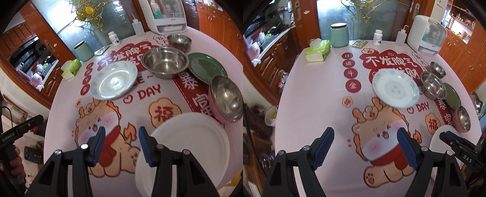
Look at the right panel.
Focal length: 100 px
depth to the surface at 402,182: 179 millimetres
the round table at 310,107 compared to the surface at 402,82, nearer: The round table at 310,107
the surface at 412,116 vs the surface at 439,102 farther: The surface at 439,102
